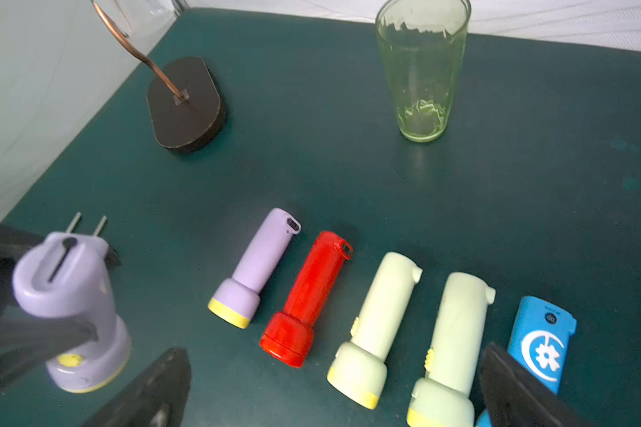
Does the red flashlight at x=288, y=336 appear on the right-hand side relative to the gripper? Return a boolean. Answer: false
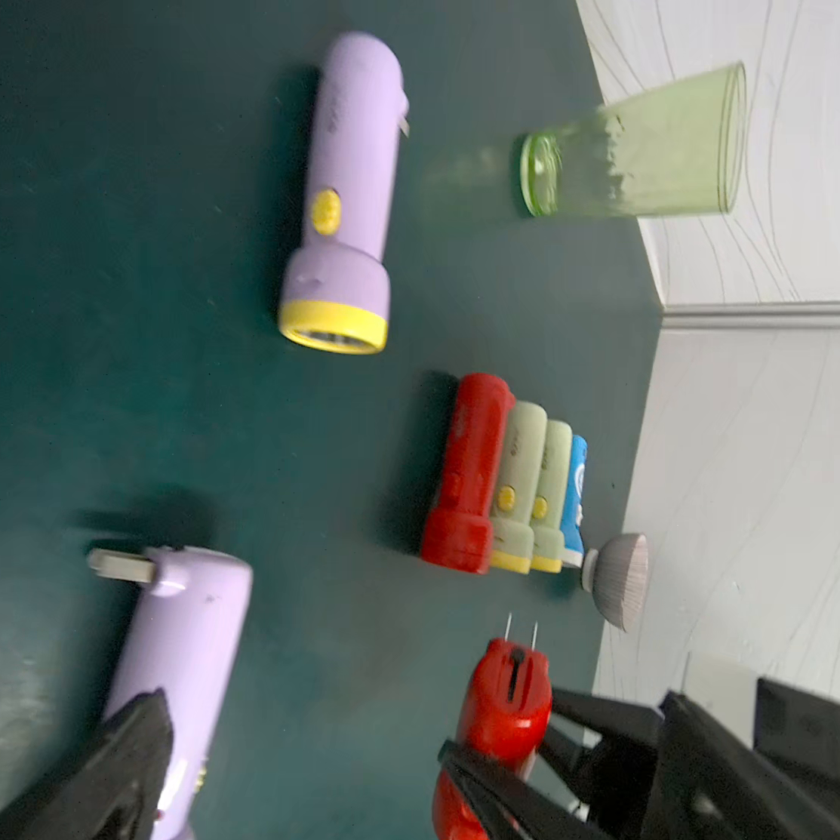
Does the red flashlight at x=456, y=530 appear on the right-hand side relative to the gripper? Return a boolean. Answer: true
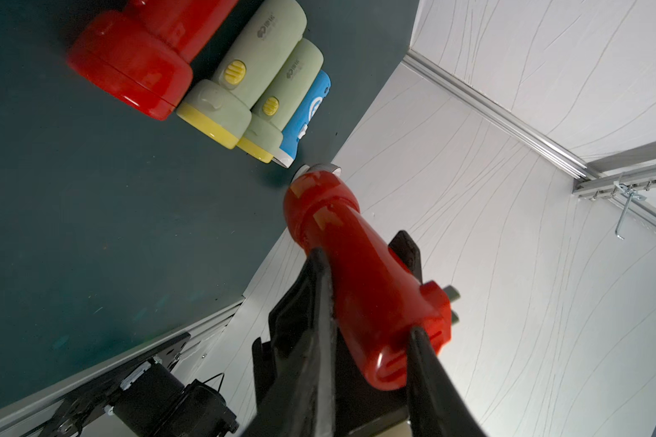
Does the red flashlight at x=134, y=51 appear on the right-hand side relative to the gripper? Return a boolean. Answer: false
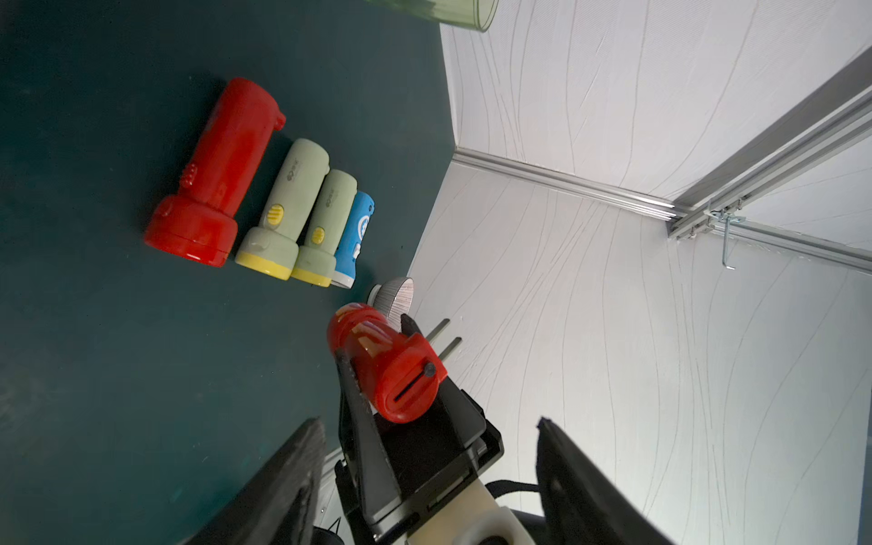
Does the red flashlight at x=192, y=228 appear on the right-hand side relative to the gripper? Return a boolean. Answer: false
